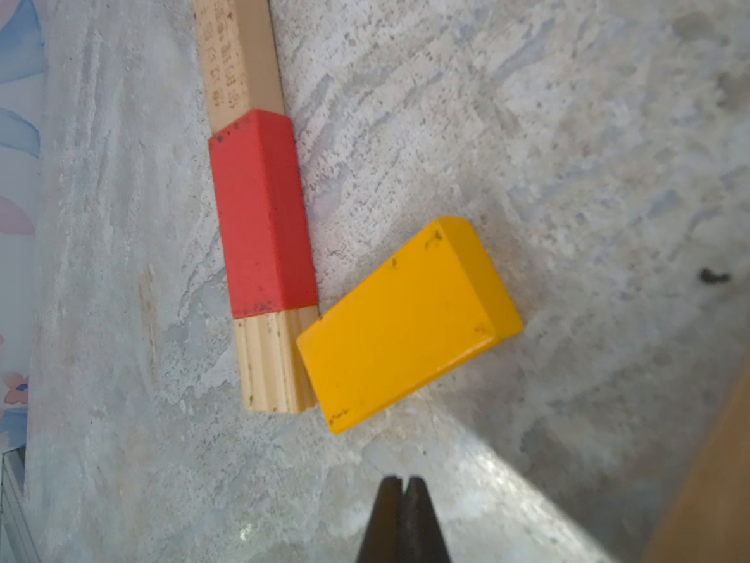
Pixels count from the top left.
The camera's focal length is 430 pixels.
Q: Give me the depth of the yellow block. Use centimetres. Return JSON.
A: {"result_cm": 10.1}
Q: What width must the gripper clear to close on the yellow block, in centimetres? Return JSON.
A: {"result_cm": 2.8}
